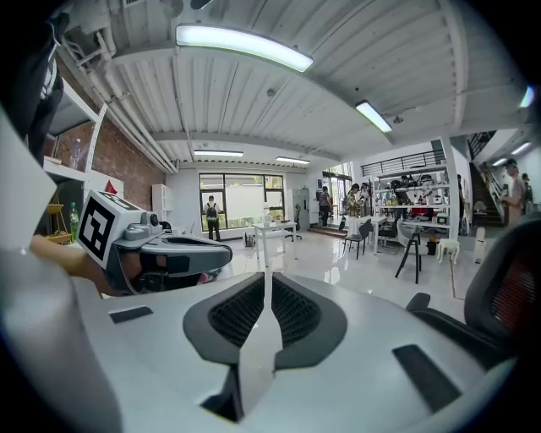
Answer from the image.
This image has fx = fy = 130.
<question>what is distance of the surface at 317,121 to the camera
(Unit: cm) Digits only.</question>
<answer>225.4</answer>
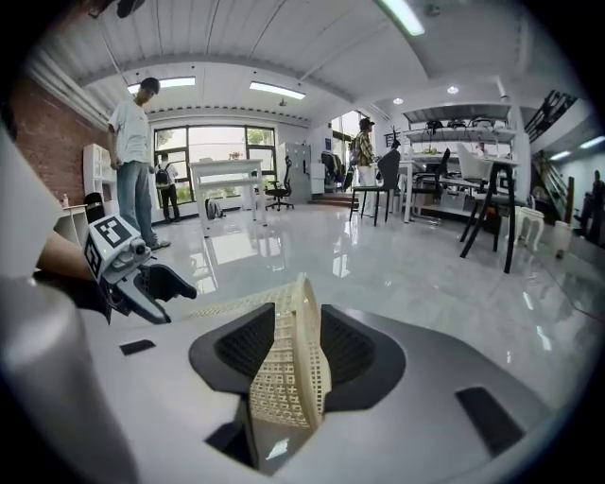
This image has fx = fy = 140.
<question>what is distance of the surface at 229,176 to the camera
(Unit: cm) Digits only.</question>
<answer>376.1</answer>
